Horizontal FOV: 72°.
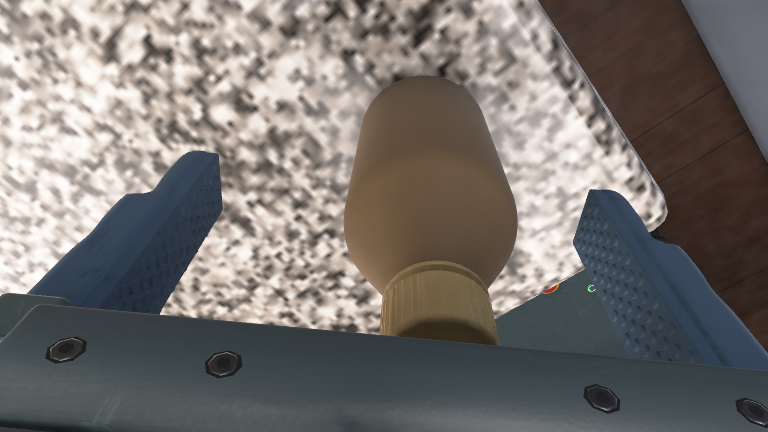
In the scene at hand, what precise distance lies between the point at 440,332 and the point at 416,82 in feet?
0.388

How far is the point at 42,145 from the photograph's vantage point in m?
0.232

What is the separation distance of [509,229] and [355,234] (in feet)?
0.140

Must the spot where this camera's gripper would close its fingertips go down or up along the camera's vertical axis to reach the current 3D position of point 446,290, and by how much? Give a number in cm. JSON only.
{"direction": "down", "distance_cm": 2.1}

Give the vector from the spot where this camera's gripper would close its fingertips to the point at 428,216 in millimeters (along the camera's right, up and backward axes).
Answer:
(6, -5, 32)

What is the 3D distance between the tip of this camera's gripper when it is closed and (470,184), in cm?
3.0

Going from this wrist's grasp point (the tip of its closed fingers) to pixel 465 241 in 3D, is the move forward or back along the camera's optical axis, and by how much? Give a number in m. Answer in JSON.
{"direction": "back", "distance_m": 0.034}

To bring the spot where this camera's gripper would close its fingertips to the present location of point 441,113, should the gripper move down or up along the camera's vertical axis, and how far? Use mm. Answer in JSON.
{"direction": "up", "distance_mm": 28}

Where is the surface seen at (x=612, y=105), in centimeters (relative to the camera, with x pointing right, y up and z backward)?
(48.7, 23.6, -112.9)

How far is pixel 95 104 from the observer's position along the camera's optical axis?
22.2cm

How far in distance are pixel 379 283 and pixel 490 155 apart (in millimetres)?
52

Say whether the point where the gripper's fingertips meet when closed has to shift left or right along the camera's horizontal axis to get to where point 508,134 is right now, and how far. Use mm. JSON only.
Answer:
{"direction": "right", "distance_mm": 47}

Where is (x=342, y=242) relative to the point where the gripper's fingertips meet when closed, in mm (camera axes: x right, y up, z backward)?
(-25, -18, -88)

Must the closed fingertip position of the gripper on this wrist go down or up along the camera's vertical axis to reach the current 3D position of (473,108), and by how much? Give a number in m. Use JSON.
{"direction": "up", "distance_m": 0.034}

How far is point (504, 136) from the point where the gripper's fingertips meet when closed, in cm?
7.9

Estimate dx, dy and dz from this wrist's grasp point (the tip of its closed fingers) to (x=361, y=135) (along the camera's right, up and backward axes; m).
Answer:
(-0.014, 0.024, -0.028)

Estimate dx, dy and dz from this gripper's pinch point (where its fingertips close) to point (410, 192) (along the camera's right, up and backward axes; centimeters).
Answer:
(0.1, 0.1, 2.7)

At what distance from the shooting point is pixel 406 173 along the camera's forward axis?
140 millimetres

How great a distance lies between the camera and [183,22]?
0.204 meters

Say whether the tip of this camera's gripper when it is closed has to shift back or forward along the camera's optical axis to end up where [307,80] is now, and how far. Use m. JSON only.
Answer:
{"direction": "forward", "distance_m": 0.050}
